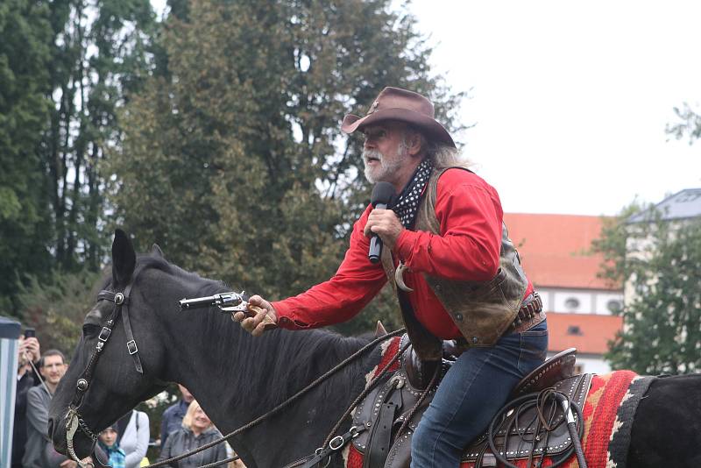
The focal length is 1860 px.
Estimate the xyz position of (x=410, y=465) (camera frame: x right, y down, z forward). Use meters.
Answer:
(0.27, 1.03, 8.25)

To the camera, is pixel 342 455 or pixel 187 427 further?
pixel 187 427

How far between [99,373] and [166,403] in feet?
81.8

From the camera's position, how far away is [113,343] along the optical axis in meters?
9.87

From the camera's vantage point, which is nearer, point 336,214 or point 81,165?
point 336,214

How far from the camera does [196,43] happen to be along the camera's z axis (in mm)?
47963

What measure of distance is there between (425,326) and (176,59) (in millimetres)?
40604

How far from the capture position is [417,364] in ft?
28.8

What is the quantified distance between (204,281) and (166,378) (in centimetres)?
56

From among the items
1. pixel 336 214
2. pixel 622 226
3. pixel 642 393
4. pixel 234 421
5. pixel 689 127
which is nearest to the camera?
pixel 642 393

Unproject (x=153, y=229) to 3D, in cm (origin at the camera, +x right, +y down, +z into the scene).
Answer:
(-487, -12, 4613)

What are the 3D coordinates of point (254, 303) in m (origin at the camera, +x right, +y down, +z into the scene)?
(-0.47, 0.34, 9.18)

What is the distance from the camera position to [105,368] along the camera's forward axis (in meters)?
9.83

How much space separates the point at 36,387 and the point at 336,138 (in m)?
28.8

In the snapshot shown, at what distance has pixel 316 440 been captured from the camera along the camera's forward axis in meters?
9.21

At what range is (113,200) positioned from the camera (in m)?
46.7

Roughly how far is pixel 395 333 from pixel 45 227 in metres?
57.8

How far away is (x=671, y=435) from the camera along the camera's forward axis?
7.57m

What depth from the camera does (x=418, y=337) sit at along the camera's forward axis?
872 centimetres

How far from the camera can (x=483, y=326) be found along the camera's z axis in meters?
8.17

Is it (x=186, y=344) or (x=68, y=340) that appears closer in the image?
(x=186, y=344)

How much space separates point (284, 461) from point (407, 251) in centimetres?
192

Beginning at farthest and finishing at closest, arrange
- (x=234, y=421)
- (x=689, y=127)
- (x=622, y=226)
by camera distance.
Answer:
1. (x=622, y=226)
2. (x=689, y=127)
3. (x=234, y=421)
